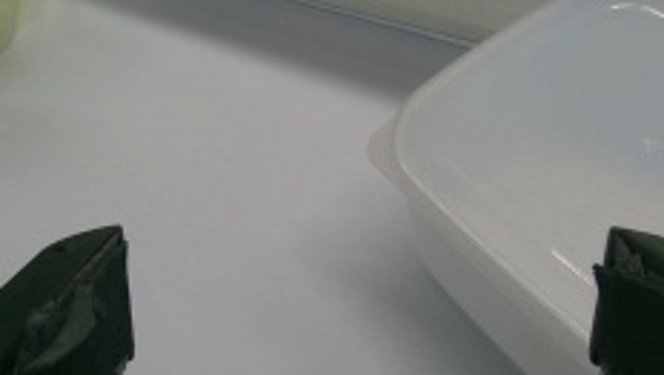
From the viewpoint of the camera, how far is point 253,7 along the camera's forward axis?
36.2cm

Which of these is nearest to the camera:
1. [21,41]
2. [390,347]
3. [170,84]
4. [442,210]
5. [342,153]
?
[442,210]

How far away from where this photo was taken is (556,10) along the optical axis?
0.687 ft

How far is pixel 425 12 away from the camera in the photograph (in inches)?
12.14

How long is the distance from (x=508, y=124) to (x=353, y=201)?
0.302ft

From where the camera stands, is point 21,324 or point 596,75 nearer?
point 21,324

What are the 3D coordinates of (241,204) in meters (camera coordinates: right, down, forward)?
(-0.040, 0.008, 0.273)

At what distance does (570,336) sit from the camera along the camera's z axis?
14.6 centimetres

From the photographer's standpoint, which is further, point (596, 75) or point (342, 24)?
point (342, 24)

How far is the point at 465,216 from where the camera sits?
16.9cm

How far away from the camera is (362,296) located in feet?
0.768

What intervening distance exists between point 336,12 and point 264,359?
196 mm

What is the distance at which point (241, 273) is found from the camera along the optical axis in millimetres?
251

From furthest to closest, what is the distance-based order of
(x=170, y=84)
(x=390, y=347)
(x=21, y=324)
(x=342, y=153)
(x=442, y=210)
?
(x=170, y=84) > (x=342, y=153) > (x=390, y=347) > (x=442, y=210) > (x=21, y=324)

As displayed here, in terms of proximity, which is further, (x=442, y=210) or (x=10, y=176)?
(x=10, y=176)

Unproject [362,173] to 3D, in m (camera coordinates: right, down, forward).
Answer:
(0.013, -0.006, 0.272)

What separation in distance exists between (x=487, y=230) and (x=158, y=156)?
0.189 m

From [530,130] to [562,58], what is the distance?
0.030m

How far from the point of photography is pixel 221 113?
0.313m

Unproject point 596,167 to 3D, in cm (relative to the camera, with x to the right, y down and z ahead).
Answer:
(7.1, -0.5, 17.0)

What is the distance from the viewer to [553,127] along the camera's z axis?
0.594ft

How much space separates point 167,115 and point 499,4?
171 millimetres

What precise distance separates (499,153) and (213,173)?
0.150 m
